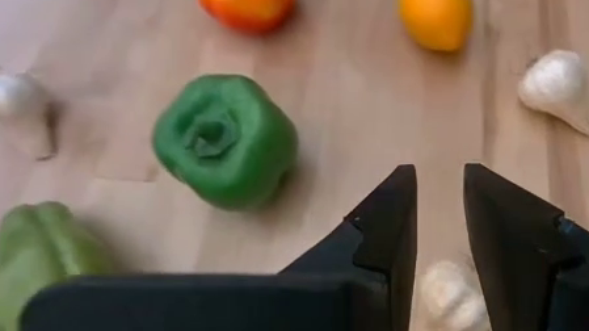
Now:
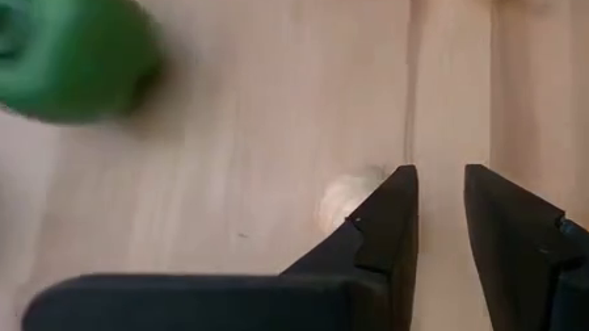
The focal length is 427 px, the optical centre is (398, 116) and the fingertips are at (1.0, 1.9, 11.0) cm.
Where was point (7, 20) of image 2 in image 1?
[221, 133]
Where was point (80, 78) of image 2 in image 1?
[254, 175]
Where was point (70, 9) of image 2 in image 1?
[259, 127]
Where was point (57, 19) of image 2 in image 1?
[250, 133]
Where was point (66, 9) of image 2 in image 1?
[257, 127]
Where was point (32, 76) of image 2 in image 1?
[228, 172]
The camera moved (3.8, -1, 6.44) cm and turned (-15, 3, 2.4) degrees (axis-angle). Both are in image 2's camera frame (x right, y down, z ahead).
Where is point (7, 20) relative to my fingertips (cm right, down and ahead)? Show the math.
Same point in image 1: (221, 133)
Lens distortion: small
Without the rotation = (221, 133) rotated by (15, -3, -2.4) degrees = (188, 27)
Disparity in x = 188 - 7 = 181 px
Pixels from centre = 188 - 398 = -210 px
Depth = (focal length * move right - pixels from centre * move ahead) / disparity = (427 * 3.8 - (-210) * 6.44) / 181 = (1622.6 - (-1352.4)) / 181 = 2975 / 181 = 16.4 cm
Right of the camera ~ -15.3 cm
Down from the camera ~ -3.7 cm
From the fingertips = (right, down, depth) - fingertips = (-15.3, -3.7, 16.4) - (1.0, 1.9, 11.0) = (-16.3, -5.6, 5.4) cm
Would the fingertips close on that exact spot? no
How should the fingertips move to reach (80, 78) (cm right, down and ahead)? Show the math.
Same point in image 1: (254, 175)
Lens distortion: small
Without the rotation = (254, 175) rotated by (15, -3, -2.4) degrees = (229, 69)
Disparity in x = 229 - 80 = 149 px
Pixels from centre = 229 - 398 = -169 px
Depth = (focal length * move right - pixels from centre * move ahead) / disparity = (427 * 3.8 - (-169) * 6.44) / 149 = (1622.6 - (-1088.36)) / 149 = 2710.96 / 149 = 18.2 cm
Right of the camera = (x - centre x) * depth / focal length = (80 - 398) * 18.2 / 427 = -13.6 cm
Down from the camera = (y - centre y) * depth / focal length = (78 - 116) * 18.2 / 427 = -1.6 cm
From the fingertips = (right, down, depth) - fingertips = (-13.6, -1.6, 18.2) - (1.0, 1.9, 11.0) = (-14.6, -3.5, 7.2) cm
Would the fingertips close on that exact spot? no
